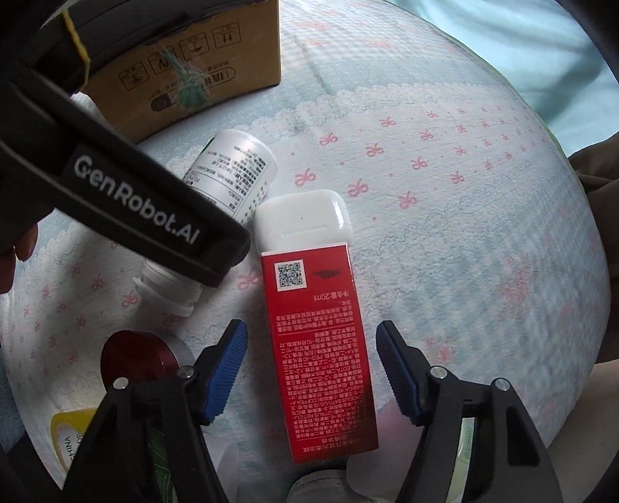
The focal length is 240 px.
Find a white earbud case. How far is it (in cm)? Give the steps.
Position in the image: (304, 223)
Edges: (253, 227), (349, 215)
Span in the image = sqrt((349 - 253)^2 + (227 - 215)^2) = 97 px
Real span ≈ 4.8 cm
Depth = focal length * real span / span in the image = 240 * 4.8 / 97 = 11.9 cm
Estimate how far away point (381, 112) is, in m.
0.158
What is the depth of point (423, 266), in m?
0.125
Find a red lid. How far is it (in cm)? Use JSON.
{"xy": [134, 358], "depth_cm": 7.6}
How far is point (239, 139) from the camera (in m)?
0.091
